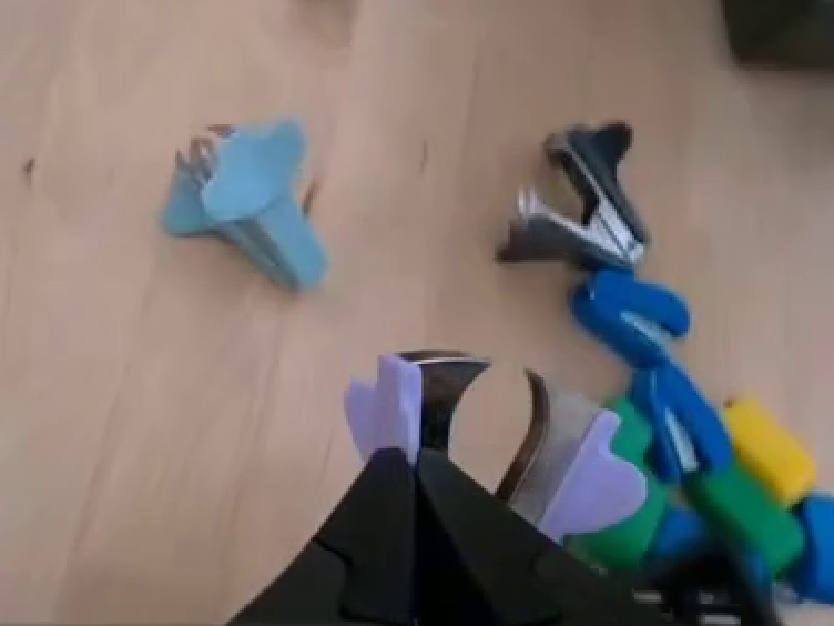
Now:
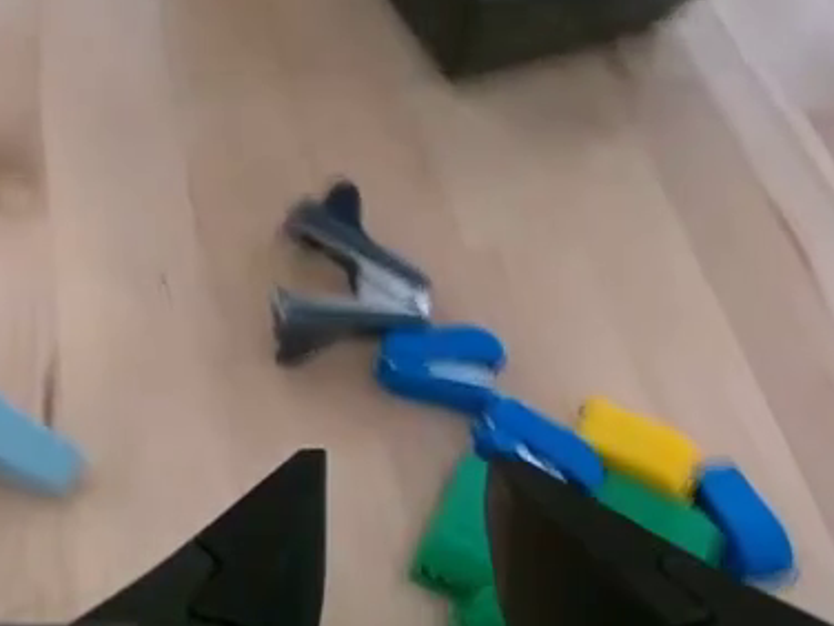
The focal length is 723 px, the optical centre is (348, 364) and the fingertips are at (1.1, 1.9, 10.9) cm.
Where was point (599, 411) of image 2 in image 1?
[744, 409]
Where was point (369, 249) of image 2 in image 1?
[612, 191]
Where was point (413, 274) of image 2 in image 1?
[638, 226]
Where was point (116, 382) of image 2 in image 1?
[362, 218]
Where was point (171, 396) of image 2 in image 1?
[402, 248]
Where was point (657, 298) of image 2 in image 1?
out of view
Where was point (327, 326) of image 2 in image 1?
[556, 242]
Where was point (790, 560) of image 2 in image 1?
out of view
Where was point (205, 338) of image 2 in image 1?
[444, 211]
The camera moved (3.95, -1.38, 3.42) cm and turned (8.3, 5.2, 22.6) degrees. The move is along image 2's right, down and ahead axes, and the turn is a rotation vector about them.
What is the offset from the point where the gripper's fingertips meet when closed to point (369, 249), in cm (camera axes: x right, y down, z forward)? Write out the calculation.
Same point in image 1: (612, 191)
Lens distortion: small
Without the rotation = (612, 191) rotated by (-8.3, -5.2, -22.6) degrees = (473, 229)
Disparity in x = 473 - 369 = 104 px
Pixels from centre = 473 - 348 = 125 px
Depth = (focal length × move right - pixels from centre × move ahead) / disparity = (723 × 3.95 - 125 × 3.42) / 104 = (2855.85 - 427.5) / 104 = 2428.35 / 104 = 23.3 cm
Right of the camera = (x - centre x) × depth / focal length = (369 - 348) × 23.3 / 723 = 0.7 cm
Down from the camera = (y - centre y) × depth / focal length = (249 - 364) × 23.3 / 723 = -3.7 cm
Offset = (right, down, depth) - fingertips = (0.7, -3.7, 23.3) - (1.1, 1.9, 10.9) = (-0.4, -5.6, 12.4) cm
If I closed now, would that point be between the fingertips? no
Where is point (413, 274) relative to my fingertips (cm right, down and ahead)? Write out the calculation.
Same point in image 1: (638, 226)
Lens distortion: small
Without the rotation = (638, 226) rotated by (-8.3, -5.2, -22.6) degrees = (509, 250)
Disparity in x = 509 - 413 = 96 px
Pixels from centre = 509 - 348 = 161 px
Depth = (focal length × move right - pixels from centre × move ahead) / disparity = (723 × 3.95 - 161 × 3.42) / 96 = (2855.85 - 550.62) / 96 = 2305.23 / 96 = 24.0 cm
Right of the camera = (x - centre x) × depth / focal length = (413 - 348) × 24.0 / 723 = 2.2 cm
Down from the camera = (y - centre y) × depth / focal length = (274 - 364) × 24.0 / 723 = -3.0 cm
Offset = (right, down, depth) - fingertips = (2.2, -3.0, 24.0) - (1.1, 1.9, 10.9) = (1.1, -4.9, 13.1) cm
If I closed now, would that point be between the fingertips? no
